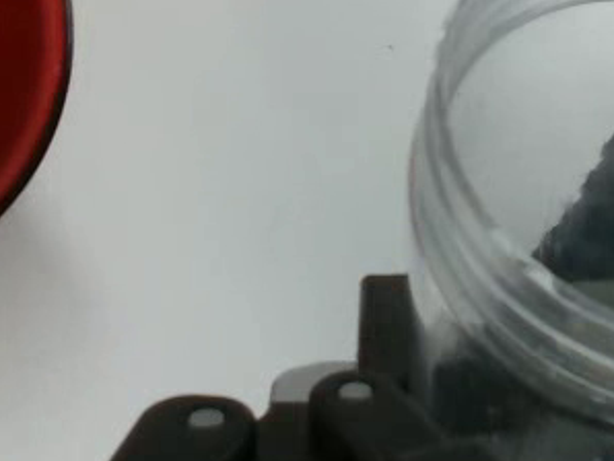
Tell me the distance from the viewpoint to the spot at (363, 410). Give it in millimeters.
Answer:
It's about 138 millimeters away.
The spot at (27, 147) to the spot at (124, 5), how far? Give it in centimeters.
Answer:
Best guess: 10.5 centimeters.
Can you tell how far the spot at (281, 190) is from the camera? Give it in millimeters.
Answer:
It's about 472 millimeters away.
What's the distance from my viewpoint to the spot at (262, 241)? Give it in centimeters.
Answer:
It's 46.6 centimeters away.
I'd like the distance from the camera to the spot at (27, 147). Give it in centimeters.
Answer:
Estimated at 34.7 centimeters.
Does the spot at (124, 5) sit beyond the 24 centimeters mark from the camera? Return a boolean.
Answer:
true
